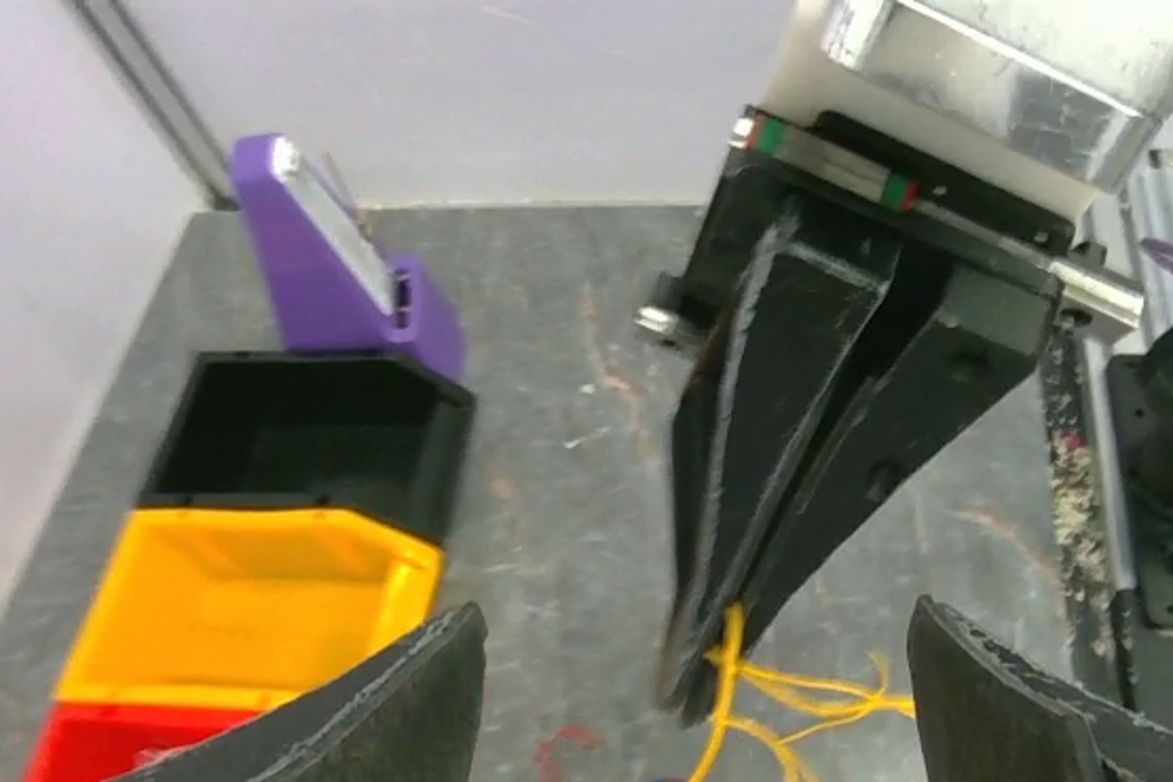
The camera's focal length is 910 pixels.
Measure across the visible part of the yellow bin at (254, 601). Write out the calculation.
Physical size ≈ 18.9 cm
Opposite edges: (91, 609), (427, 609)
Apparent size = 427 - 91 = 336 px
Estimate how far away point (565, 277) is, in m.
0.720
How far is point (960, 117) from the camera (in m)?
0.107
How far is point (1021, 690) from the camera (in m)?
0.103
